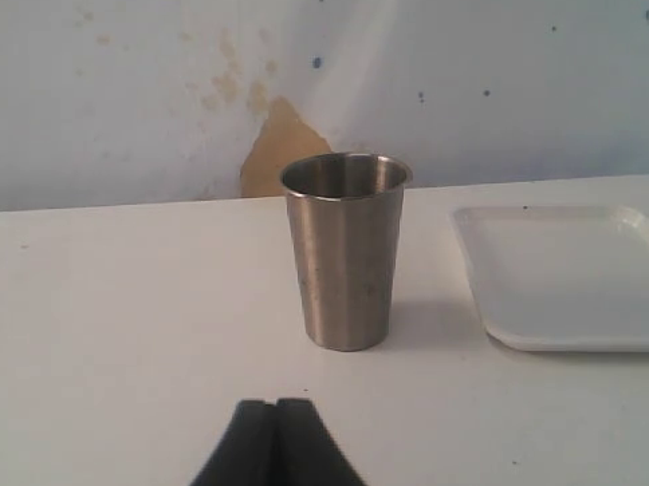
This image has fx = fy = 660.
Prompt: How wide is the steel tumbler from the gripper's point of view? (in centimeters)
Response: Best guess: 7 centimeters.

Prompt: Who's closer to the camera, the steel tumbler or the tray?
Response: The steel tumbler is the nearer one.

Prompt: Measure longest side of the steel tumbler. (in centimeters)
Response: 14 centimeters end to end.

